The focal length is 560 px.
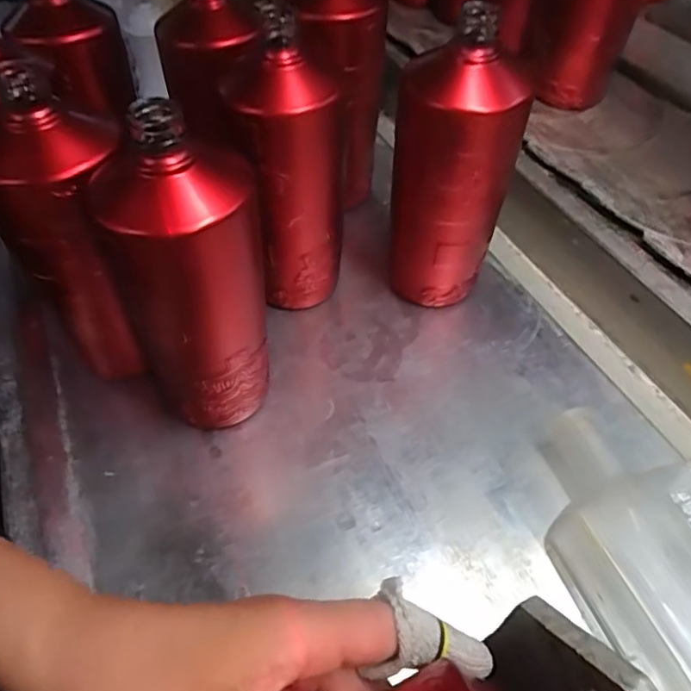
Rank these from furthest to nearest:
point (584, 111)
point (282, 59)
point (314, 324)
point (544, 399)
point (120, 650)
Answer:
point (584, 111), point (314, 324), point (544, 399), point (282, 59), point (120, 650)

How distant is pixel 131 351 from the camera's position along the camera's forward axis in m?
0.374

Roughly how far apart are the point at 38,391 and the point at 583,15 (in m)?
0.593

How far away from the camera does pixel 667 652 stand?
27.6 cm

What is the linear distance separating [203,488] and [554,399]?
25.3cm

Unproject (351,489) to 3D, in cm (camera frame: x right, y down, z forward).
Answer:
(0.3, 9.3, 36.6)

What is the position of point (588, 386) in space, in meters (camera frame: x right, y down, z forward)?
(0.179, 0.030, 0.427)

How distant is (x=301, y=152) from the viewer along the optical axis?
0.349 metres

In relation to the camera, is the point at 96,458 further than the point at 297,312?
No

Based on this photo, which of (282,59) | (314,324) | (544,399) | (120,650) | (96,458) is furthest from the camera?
(314,324)

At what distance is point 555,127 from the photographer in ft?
1.949

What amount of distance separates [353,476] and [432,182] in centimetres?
20.5

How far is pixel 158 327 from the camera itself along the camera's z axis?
34.8 centimetres

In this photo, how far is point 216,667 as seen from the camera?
0.183 meters

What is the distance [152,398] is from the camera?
0.409 meters

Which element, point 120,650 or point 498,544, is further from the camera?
point 498,544

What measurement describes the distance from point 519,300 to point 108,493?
0.350 meters

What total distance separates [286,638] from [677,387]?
0.372 m

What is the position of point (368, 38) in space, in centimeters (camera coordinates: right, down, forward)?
(1.8, -23.8, 43.4)

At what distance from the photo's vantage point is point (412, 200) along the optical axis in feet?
1.336

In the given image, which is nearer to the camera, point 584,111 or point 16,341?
point 16,341

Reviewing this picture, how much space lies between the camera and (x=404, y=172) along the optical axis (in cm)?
39.8

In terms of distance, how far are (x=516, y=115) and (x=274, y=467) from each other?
26.9cm
